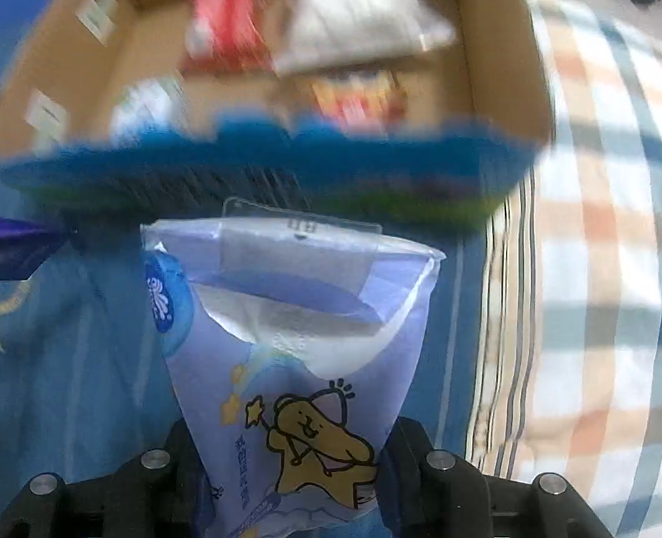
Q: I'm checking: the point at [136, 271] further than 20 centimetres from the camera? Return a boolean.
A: true
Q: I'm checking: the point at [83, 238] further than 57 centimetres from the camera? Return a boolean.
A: false
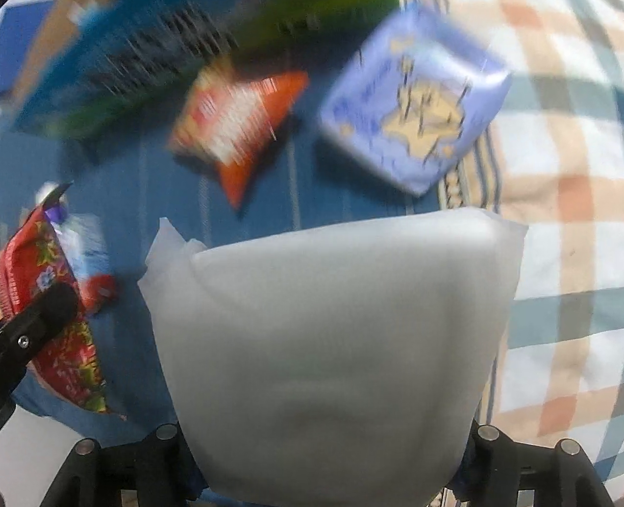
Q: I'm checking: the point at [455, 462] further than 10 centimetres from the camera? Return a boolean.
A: false
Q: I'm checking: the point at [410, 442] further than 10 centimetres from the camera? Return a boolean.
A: false
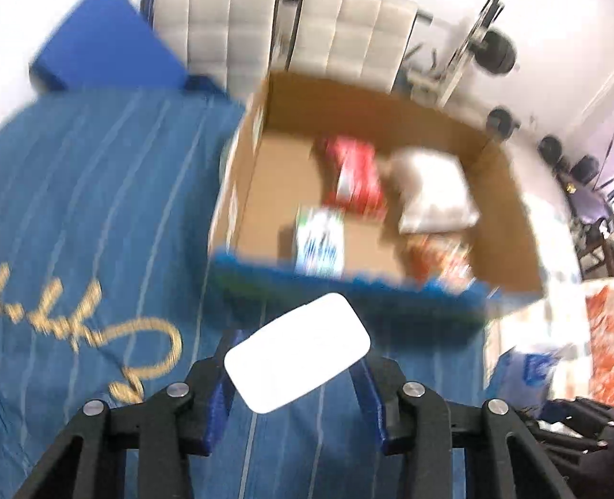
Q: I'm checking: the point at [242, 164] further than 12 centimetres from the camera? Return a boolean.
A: true
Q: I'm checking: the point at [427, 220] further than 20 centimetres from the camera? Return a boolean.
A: true
